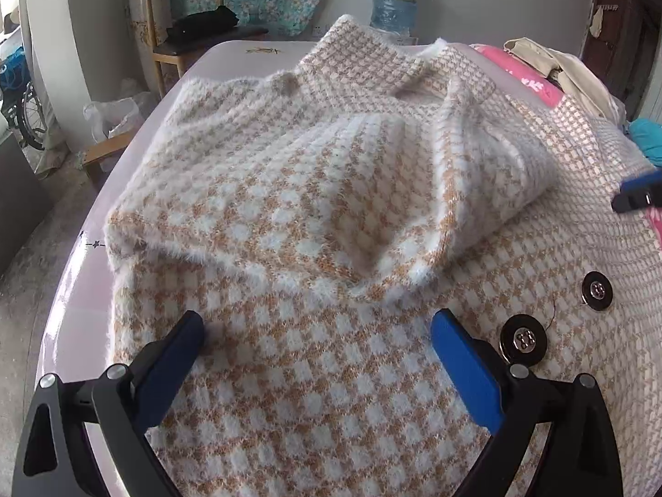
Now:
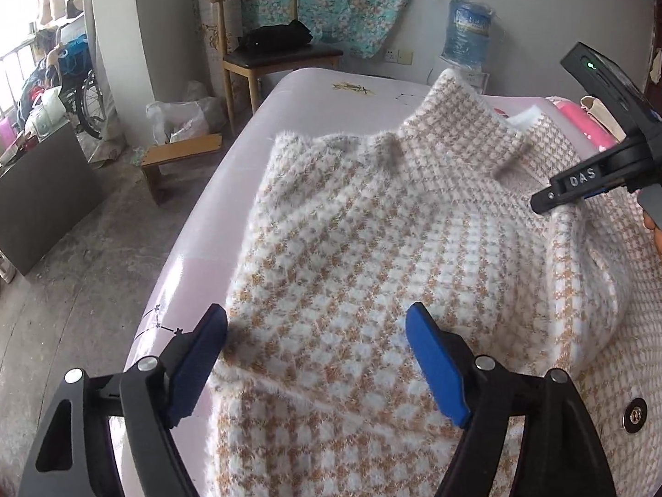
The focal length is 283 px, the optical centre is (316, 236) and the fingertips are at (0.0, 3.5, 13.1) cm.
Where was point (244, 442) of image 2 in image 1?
[134, 313]
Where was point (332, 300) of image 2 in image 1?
[210, 165]
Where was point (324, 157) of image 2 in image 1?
[219, 88]
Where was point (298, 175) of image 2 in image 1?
[195, 103]
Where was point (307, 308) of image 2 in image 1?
[187, 171]
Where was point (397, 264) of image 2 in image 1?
[276, 143]
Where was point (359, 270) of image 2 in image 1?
[239, 149]
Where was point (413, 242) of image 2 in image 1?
[295, 132]
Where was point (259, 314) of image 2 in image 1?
[145, 181]
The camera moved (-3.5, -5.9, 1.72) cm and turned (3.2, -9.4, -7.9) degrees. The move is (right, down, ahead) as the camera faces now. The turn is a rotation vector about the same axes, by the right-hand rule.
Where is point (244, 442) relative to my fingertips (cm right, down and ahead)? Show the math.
Same point in image 1: (134, 313)
Lens distortion: too large to triangulate
Estimated depth ≈ 9.4 cm
Right of the camera ≈ -3.1 cm
Down from the camera ≈ 8.8 cm
From the fingertips = (right, down, depth) − fingertips = (-3.1, 8.8, 9.4) − (0.0, 3.5, 13.1) = (-3.1, 5.3, -3.7) cm
Between the fingers? no
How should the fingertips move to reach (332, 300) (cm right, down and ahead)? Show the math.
Same point in image 1: (210, 165)
Lens distortion: small
With the camera's turn undone = (210, 165) rotated by (-3.2, 9.4, 7.9) degrees = (270, 174)
Disparity in y = 174 − 300 = -126 px
Pixels from centre = 174 − 236 = -62 px
Depth = (focal length × move down − pixels from centre × move ahead) ÷ disparity = (283 × (-5.9) − (-62) × 1.72) ÷ (-126) = (-1669.7 − (-106.64)) ÷ (-126) = -1563.06 ÷ (-126) = 12.4 cm
Right of the camera = (x − centre x) × depth ÷ focal length = (332 − 316) × 12.4 ÷ 283 = 0.7 cm
Down from the camera = (y − centre y) × depth ÷ focal length = (300 − 236) × 12.4 ÷ 283 = 2.8 cm
From the fingertips = (right, down, depth) − fingertips = (0.7, 2.8, 12.4) − (0.0, 3.5, 13.1) = (0.7, -0.7, -0.7) cm
Between the fingers? yes
